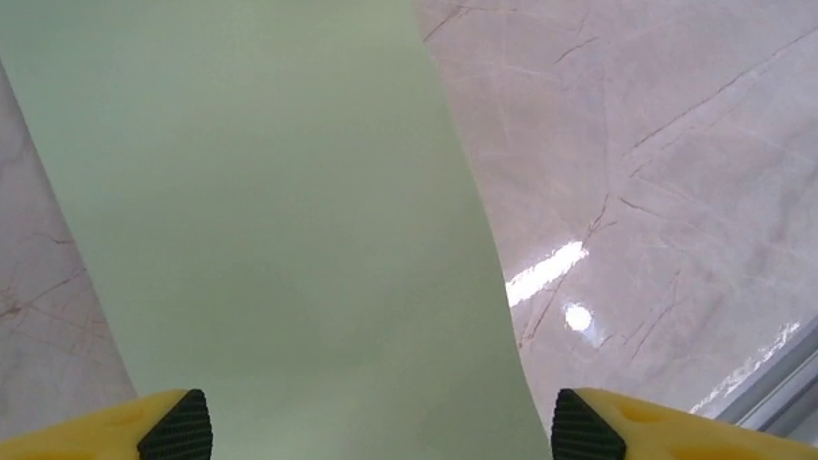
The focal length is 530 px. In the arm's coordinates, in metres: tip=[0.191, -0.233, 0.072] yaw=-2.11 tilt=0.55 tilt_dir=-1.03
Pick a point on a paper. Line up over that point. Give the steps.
Paper: pixel (240, 128)
Spot straight below the gripper: (320, 347)
Offset right in the picture ≈ -0.021 m
Offset up in the picture ≈ 0.061 m
Picture right, in the arm's axes = (cos(yaw), sin(yaw)) = (cos(-2.11), sin(-2.11)) = (-0.513, -0.858)
Picture up, in the arm's axes = (-sin(yaw), cos(yaw)) = (0.858, -0.513)
Move = offset right · picture right + offset up · picture up = -0.021 · (-0.513, -0.858) + 0.061 · (0.858, -0.513) = (0.063, -0.013) m
Goal = tip + move = (0.191, -0.233) + (0.063, -0.013) = (0.254, -0.246) m
Distance to move = √(0.063² + (-0.013)²) = 0.064 m
Lined up before the move (within 0.02 m)? 0.064 ≥ 0.02, so no
